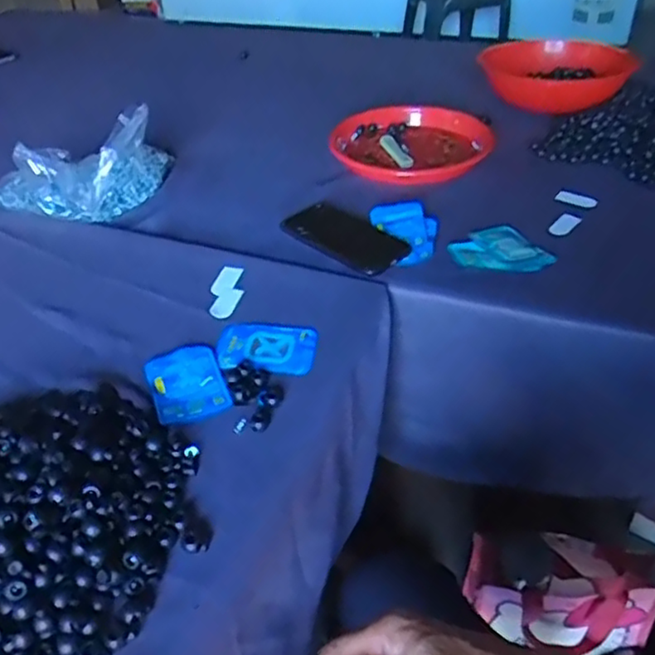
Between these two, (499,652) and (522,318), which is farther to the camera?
(522,318)

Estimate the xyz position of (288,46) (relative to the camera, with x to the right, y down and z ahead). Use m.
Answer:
(-0.091, -0.661, 1.519)

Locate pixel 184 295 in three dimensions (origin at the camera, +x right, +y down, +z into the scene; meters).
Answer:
(-0.158, -0.035, 0.711)

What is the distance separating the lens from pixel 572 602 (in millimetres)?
795

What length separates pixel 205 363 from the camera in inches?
24.31

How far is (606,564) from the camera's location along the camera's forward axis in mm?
837

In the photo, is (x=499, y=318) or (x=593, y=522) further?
(x=593, y=522)

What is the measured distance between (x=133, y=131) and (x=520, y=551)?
751 mm

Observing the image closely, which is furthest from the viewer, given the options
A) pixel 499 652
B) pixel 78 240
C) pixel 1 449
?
pixel 78 240

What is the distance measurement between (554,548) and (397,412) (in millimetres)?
279

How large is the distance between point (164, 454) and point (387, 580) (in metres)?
0.252

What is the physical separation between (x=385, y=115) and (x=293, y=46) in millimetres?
612

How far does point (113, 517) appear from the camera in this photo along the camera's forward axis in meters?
0.461

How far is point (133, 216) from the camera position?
2.803 ft

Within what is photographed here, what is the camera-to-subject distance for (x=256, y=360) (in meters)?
0.617

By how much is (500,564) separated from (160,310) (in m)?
0.550

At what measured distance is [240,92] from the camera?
127.5 centimetres

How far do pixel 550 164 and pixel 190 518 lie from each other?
0.748 meters

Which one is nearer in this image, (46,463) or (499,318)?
(46,463)

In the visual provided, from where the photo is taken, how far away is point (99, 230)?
0.807 m

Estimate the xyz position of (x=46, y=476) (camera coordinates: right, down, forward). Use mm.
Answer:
(-203, 108, 467)

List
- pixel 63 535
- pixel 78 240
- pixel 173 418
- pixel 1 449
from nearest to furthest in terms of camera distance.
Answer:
1. pixel 63 535
2. pixel 1 449
3. pixel 173 418
4. pixel 78 240

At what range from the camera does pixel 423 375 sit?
30.12 inches
